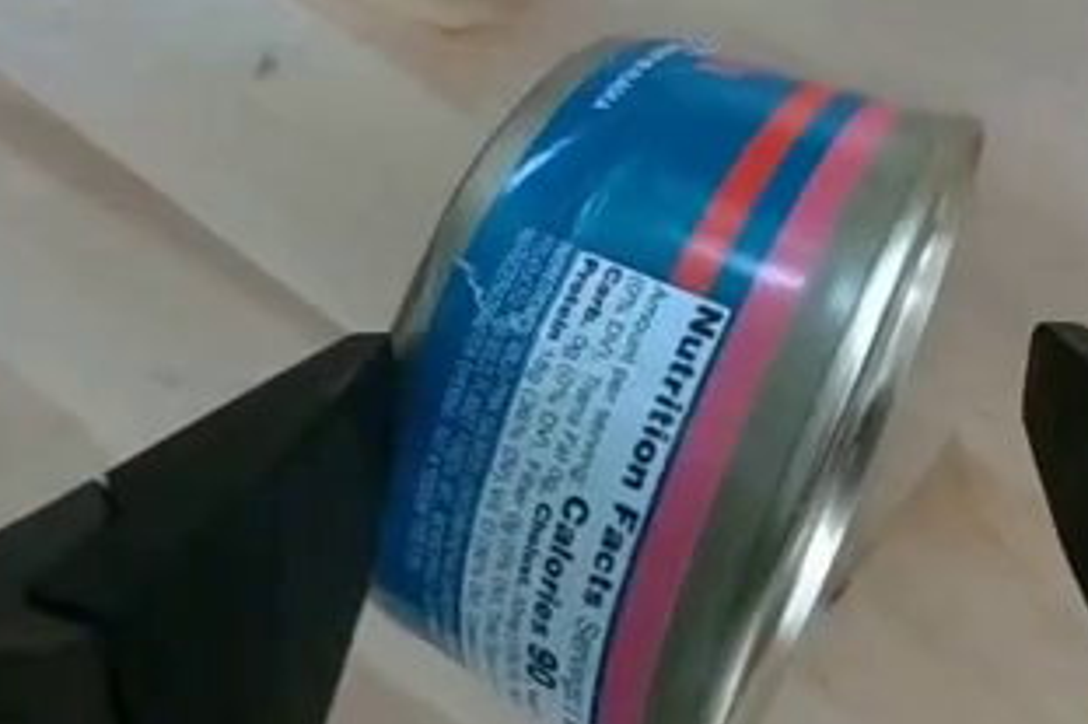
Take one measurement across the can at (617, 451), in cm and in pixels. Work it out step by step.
True size ≈ 6.9 cm
Edges: (530, 711), (748, 68)
Apparent size = √((748 − 530)² + (711 − 68)²) = 679 px
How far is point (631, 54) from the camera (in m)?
0.13
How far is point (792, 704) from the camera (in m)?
0.18
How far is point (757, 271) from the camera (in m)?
0.10
